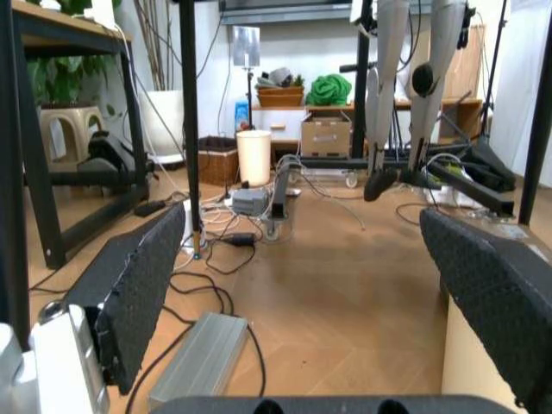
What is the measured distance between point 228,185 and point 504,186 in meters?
1.786

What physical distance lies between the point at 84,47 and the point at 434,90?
5.069ft

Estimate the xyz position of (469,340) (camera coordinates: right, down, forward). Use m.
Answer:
(0.325, 0.165, 0.463)

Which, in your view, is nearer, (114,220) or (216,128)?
(114,220)

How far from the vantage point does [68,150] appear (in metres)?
2.193

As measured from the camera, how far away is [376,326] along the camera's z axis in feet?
2.700

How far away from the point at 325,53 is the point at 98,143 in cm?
185.8

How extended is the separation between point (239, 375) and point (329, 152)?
5.368ft

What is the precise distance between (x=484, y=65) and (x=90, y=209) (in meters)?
2.851

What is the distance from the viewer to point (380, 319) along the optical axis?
84.6 centimetres

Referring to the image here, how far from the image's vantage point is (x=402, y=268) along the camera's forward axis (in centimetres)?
107.7

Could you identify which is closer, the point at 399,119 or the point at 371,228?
the point at 371,228

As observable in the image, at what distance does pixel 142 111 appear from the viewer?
229.2cm

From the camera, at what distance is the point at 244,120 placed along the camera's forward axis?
8.096 feet

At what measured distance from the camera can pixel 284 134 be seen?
7.629 ft

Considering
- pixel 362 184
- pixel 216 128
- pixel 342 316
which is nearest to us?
pixel 342 316

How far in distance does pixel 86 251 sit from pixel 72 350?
141.0 centimetres

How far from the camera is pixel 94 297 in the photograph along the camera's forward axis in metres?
0.066

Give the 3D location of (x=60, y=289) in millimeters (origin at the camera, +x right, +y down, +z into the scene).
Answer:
(-776, 218, 995)

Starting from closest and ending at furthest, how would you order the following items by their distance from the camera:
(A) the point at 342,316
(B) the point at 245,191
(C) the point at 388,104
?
(A) the point at 342,316
(C) the point at 388,104
(B) the point at 245,191

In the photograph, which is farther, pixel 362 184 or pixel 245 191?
pixel 362 184

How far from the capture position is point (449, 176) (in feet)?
5.031

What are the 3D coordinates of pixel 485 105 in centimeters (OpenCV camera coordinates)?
(156.0, -57.5, 206.1)
